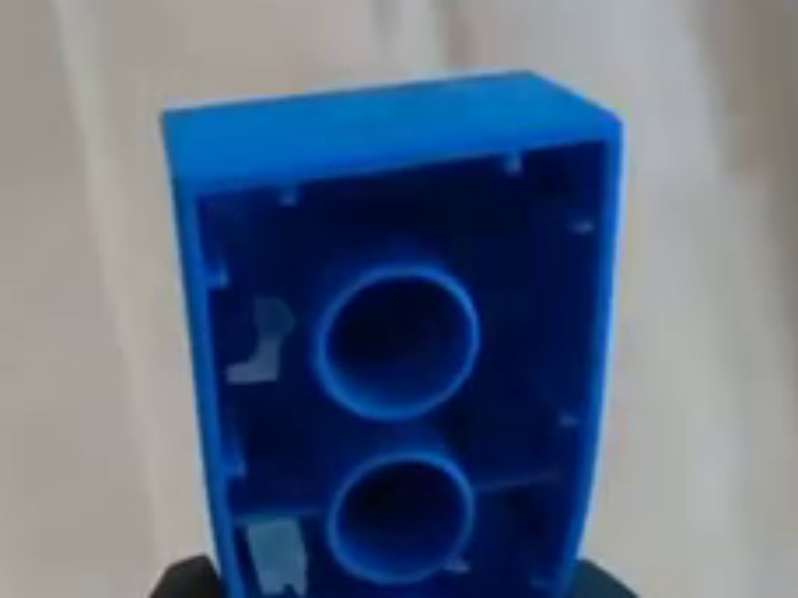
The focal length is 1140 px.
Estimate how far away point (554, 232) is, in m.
0.083
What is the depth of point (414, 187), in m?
0.082
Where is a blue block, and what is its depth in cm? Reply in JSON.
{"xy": [400, 218], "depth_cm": 8.3}
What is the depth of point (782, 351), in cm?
27.5
